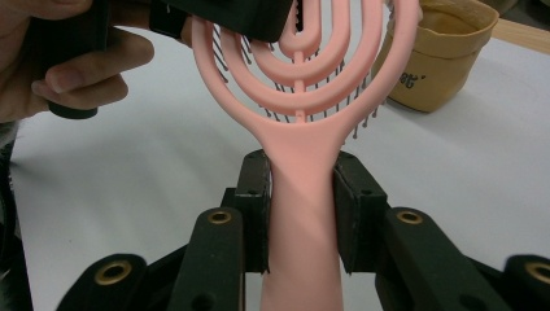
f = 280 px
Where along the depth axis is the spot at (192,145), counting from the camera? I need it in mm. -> ~266 millimeters.
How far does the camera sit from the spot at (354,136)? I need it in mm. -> ~249 millimeters.
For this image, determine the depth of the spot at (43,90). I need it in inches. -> ~6.4 inches.
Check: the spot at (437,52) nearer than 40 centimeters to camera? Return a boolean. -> True
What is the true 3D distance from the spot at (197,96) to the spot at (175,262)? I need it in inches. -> ~10.7 inches.
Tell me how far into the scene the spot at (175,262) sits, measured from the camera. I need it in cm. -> ~6.7 centimeters.
